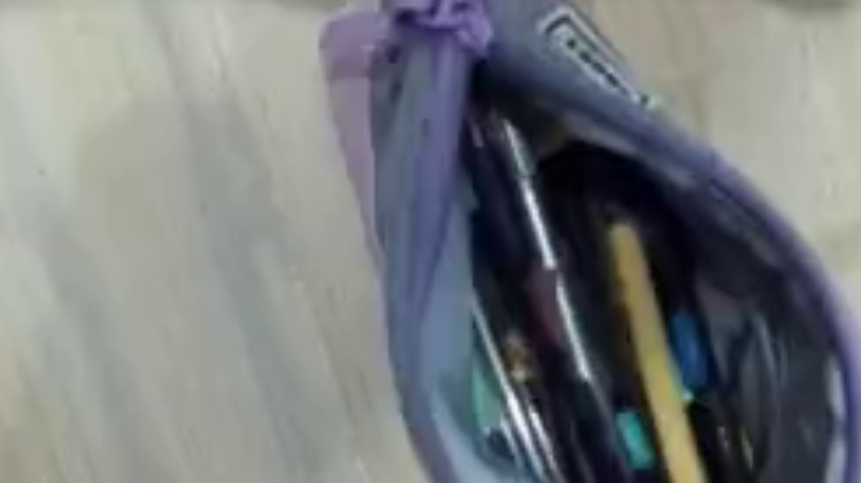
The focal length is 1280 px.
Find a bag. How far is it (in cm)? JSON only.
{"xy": [460, 22], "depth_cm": 31.3}
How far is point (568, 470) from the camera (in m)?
0.38
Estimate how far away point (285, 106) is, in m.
0.40
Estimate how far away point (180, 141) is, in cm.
39.3
